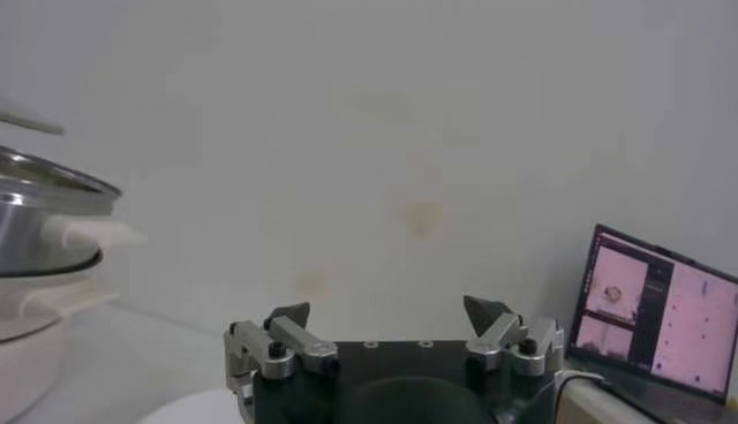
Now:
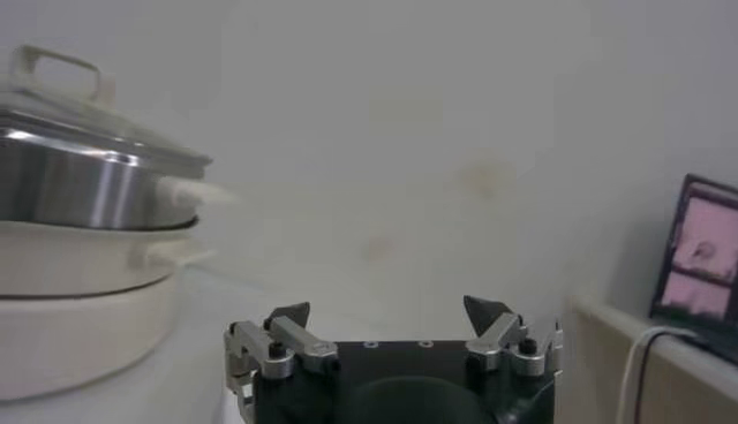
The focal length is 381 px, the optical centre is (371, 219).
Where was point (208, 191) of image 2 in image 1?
[112, 229]
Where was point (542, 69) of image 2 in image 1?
[473, 120]
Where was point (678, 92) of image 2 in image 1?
[590, 150]
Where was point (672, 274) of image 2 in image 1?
[585, 318]
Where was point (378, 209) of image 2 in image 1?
[311, 246]
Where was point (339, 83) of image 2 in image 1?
[277, 118]
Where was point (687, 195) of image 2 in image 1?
[597, 244]
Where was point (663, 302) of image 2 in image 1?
[577, 344]
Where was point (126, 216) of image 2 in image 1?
[3, 259]
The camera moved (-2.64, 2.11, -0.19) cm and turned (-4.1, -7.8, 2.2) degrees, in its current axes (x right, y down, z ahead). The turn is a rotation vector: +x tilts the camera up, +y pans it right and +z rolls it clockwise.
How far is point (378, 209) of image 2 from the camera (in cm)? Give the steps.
Same point in image 1: (311, 246)
Lens distortion: small
With the camera's turn undone = (311, 246) rotated by (4.1, 7.8, -2.2) degrees = (364, 220)
Disparity in x = 364 - 378 = -14 px
Pixels from centre = 364 - 371 = -7 px
Depth = (focal length * move right - pixels from centre * move ahead) / disparity = (381 * (-2.64) - (-7) * (-0.19)) / (-14) = (-1005.84 - 1.33) / (-14) = -1007.17 / (-14) = 71.9 cm
